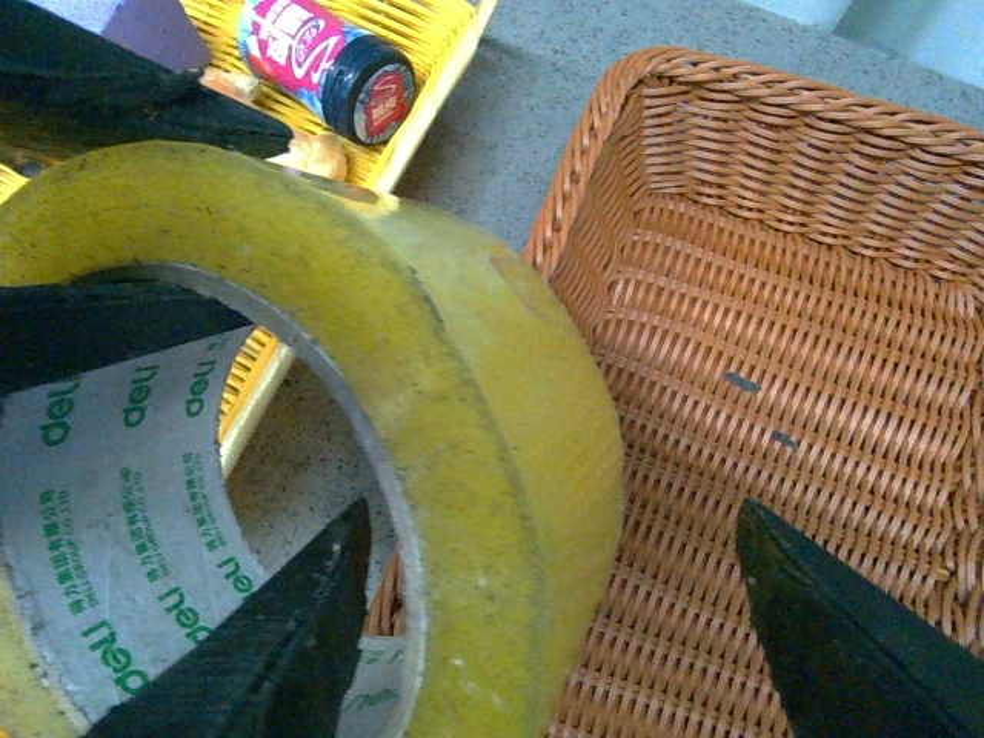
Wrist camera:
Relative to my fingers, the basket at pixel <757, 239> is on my right.
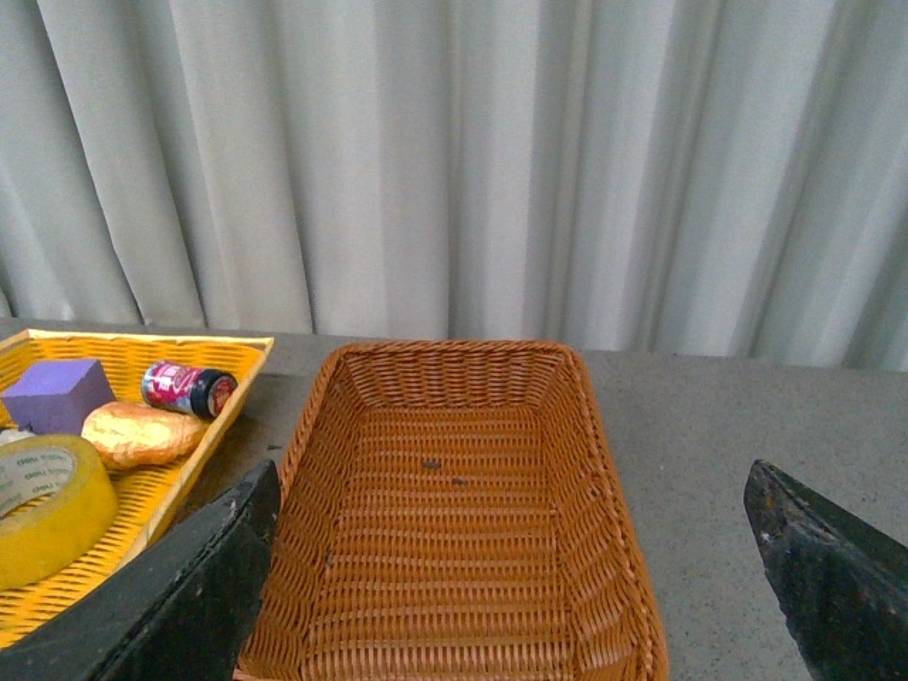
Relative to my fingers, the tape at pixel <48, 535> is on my left.
